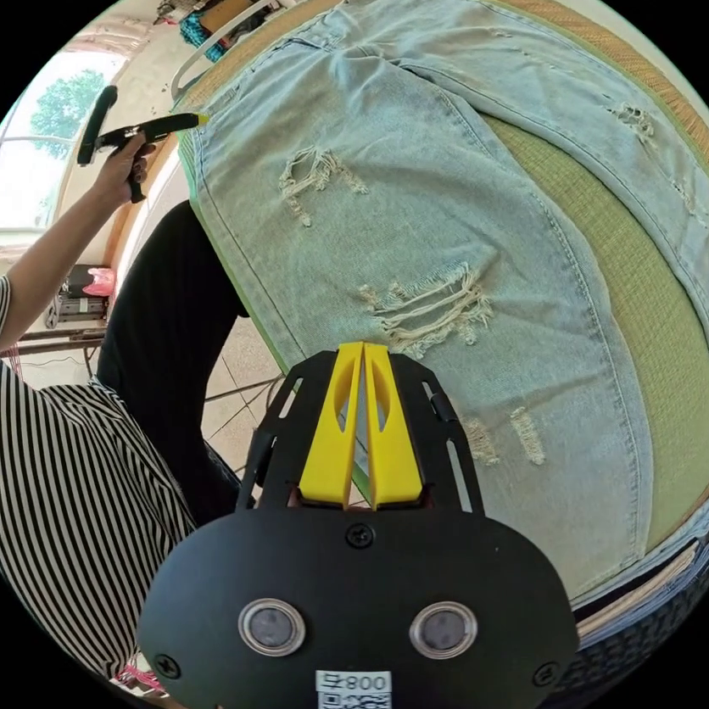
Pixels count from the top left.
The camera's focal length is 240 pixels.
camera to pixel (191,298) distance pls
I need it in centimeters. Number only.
26.8
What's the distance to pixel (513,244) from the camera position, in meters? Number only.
0.136
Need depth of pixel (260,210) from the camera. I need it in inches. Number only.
8.4
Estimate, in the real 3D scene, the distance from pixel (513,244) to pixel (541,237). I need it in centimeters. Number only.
2.2
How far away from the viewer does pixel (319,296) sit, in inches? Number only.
7.8
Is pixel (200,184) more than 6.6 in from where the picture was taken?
yes
